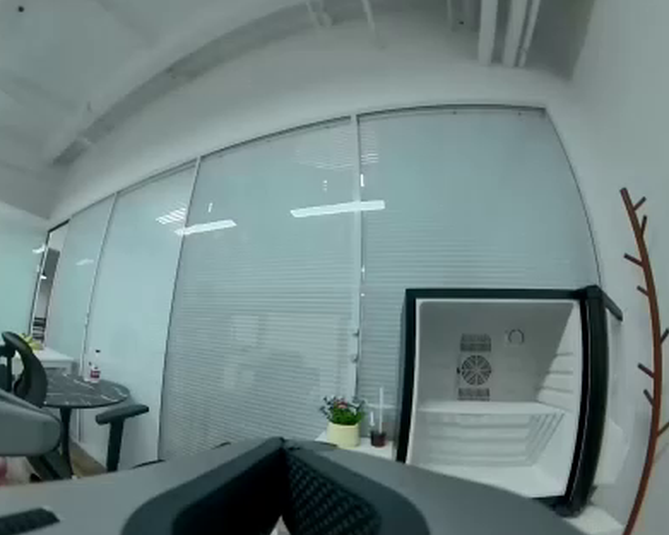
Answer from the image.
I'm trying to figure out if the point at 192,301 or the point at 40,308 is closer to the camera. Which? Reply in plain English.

The point at 192,301, I think.

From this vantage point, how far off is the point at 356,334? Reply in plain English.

Looks like 104.9cm.

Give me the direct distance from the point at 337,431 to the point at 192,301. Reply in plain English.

That's roughly 104.5cm.

